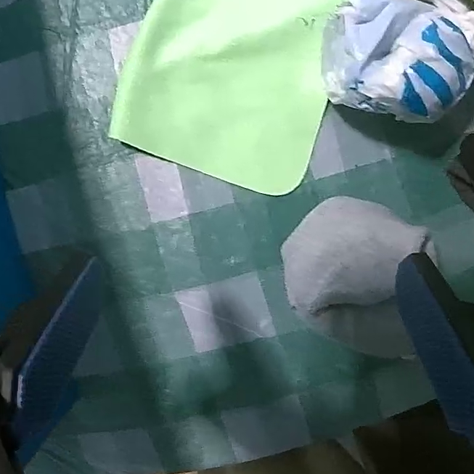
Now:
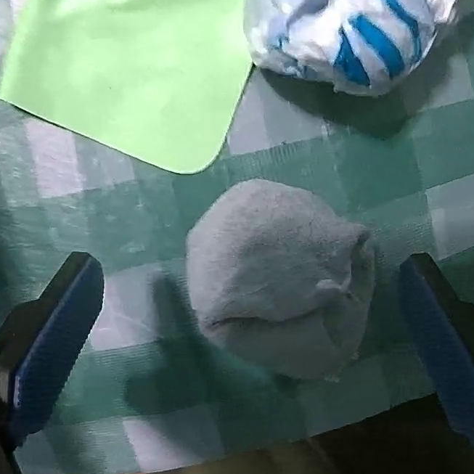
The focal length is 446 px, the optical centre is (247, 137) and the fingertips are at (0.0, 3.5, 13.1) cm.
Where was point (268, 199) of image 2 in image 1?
[352, 210]
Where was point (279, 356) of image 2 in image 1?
[368, 335]
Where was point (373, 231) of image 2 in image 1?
[433, 233]
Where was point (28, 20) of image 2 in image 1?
[132, 71]
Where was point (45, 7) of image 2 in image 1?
[146, 59]
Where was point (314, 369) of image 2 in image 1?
[396, 350]
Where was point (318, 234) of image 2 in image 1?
[389, 237]
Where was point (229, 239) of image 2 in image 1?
[323, 243]
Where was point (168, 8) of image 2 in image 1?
[252, 57]
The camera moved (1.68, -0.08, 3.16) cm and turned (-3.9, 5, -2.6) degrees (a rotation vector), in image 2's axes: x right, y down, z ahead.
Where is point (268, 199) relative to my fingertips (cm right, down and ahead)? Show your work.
Same point in image 1: (352, 210)
Lens distortion: small
With the camera's turn undone = (352, 210) rotated by (3.9, -5, 2.6) degrees = (308, 182)
Disparity in x = 308 - 268 = 40 px
Pixels from centre = 308 - 247 = 61 px
Depth = (focal length × move right - pixels from centre × move ahead) / disparity = (446 × 1.68 - 61 × 3.16) / 40 = (749.28 - 192.76) / 40 = 556.52 / 40 = 13.9 cm
Right of the camera = (x - centre x) × depth / focal length = (268 - 247) × 13.9 / 446 = 0.7 cm
Down from the camera = (y - centre y) × depth / focal length = (199 - 137) × 13.9 / 446 = 1.9 cm
From the fingertips = (right, down, depth) - fingertips = (0.7, 1.9, 13.9) - (0.0, 3.5, 13.1) = (0.7, -1.6, 0.8) cm
Would the fingertips close on that exact spot? maybe
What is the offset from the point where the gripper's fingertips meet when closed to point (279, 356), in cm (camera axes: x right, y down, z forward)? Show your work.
Same point in image 1: (368, 335)
Lens distortion: too large to triangulate
Depth ≈ 11.3 cm
Right of the camera ≈ 0.9 cm
Down from the camera ≈ 6.1 cm
From the fingertips = (right, down, depth) - fingertips = (0.9, 6.1, 11.3) - (0.0, 3.5, 13.1) = (0.9, 2.6, -1.8) cm
Would the fingertips close on that exact spot? no
